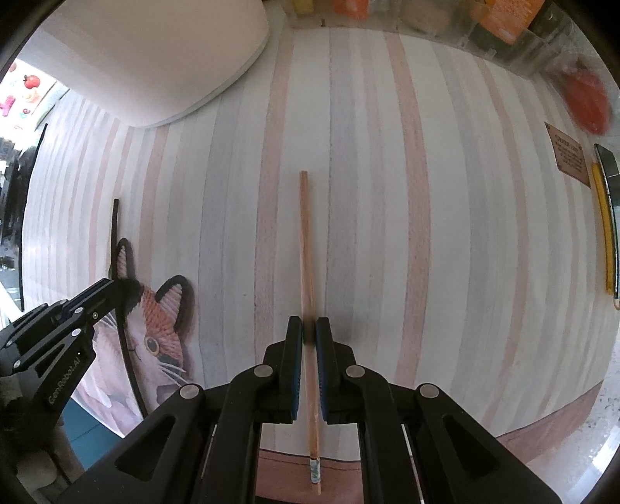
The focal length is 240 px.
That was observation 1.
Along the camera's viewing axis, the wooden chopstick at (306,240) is 12.0 cm out.
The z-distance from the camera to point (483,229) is 10.8 cm.
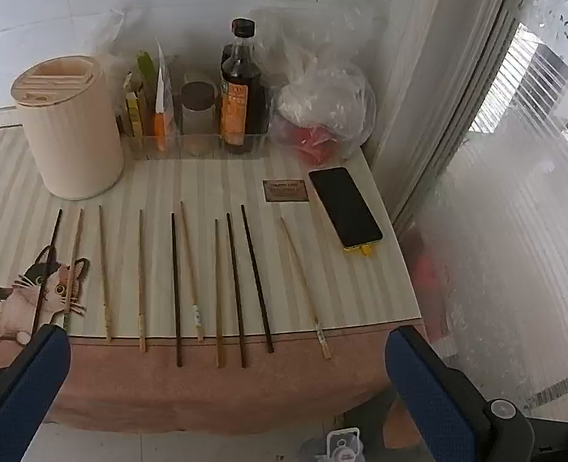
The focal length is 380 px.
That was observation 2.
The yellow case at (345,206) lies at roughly 63.2 cm from the camera.
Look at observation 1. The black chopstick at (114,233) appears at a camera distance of 13.4 cm.
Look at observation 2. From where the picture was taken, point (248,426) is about 58.2 cm away.
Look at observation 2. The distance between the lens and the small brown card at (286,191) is 65.3 cm.
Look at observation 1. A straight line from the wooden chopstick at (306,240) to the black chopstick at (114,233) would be 14.5 cm long.
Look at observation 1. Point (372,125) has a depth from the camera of 11.3 cm.
